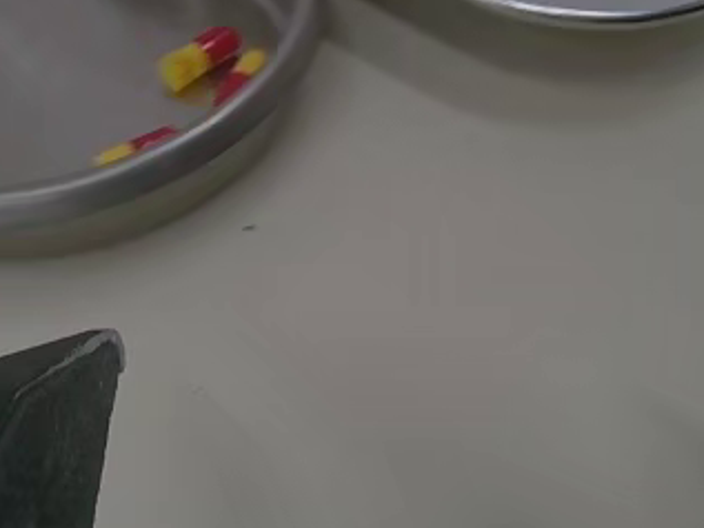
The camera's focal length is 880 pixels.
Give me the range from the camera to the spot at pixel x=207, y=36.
19.3 cm
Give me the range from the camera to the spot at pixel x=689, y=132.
18.7 cm
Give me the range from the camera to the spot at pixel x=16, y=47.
21.0 cm
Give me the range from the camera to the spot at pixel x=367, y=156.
18.6 cm
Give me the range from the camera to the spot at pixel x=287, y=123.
19.2 cm
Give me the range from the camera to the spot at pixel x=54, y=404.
7.9 cm
